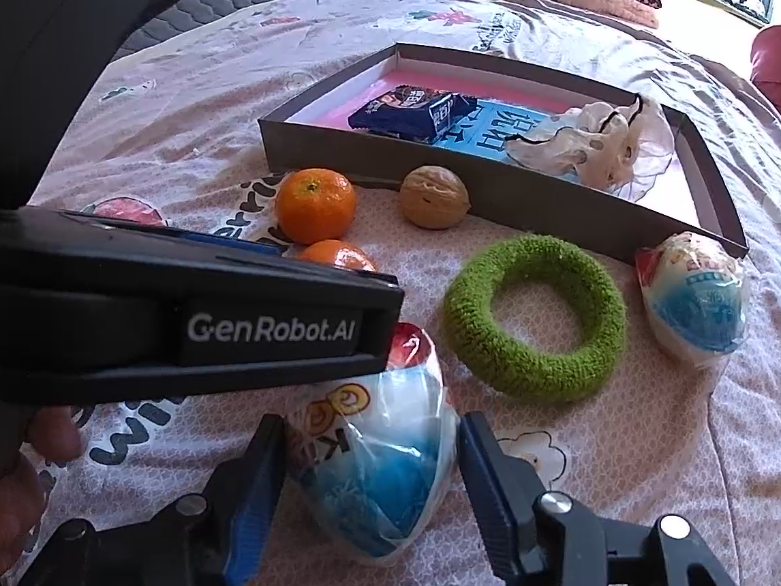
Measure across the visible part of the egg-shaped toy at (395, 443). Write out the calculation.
Real size: about 4.4 cm
Opposite edges: (307, 507), (450, 404)
Size in pixels = sqrt((450 - 307)^2 + (507 - 404)^2) = 176 px
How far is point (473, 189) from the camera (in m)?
0.208
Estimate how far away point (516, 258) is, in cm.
16.1
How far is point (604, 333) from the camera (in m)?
0.138
